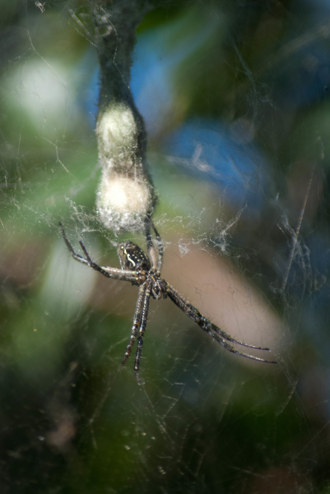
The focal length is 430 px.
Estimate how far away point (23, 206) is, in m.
0.073
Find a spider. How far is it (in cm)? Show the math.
Pixel: (154, 289)
Opposite edges: (59, 223), (275, 363)
Span in pixels = √((275 − 59)² + (363 − 223)²) = 257 px
True span ≈ 4.8 cm
Distance = focal length × true span ÷ span in pixels = 430 × 4.8 ÷ 257 = 8.0 cm
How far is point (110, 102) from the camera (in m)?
0.073
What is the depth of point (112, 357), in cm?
7.1
